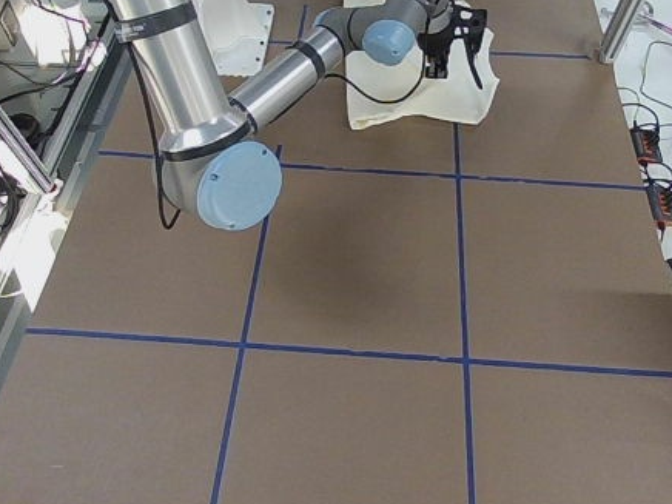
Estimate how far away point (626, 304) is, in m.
1.065
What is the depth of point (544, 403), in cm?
96.2
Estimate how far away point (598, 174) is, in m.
1.236
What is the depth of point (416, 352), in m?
1.011
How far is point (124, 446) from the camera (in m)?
0.923
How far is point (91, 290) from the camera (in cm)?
107.7
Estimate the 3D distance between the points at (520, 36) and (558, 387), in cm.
91.2
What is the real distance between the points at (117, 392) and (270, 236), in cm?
38.6
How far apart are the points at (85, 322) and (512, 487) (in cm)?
78.5
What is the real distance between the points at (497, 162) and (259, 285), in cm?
58.0
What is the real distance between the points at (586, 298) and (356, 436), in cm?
49.8
